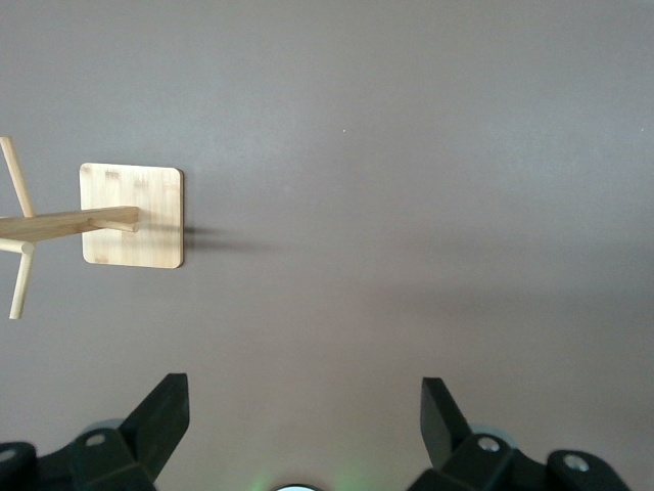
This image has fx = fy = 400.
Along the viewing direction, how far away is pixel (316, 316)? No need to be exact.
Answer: About 66 centimetres
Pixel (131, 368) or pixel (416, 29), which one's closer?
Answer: Pixel (416, 29)
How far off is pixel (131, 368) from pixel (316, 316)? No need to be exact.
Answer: About 34 centimetres
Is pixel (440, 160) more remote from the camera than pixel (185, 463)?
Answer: No
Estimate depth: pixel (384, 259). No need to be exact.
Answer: About 64 centimetres
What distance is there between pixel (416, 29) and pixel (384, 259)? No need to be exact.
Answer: About 35 centimetres
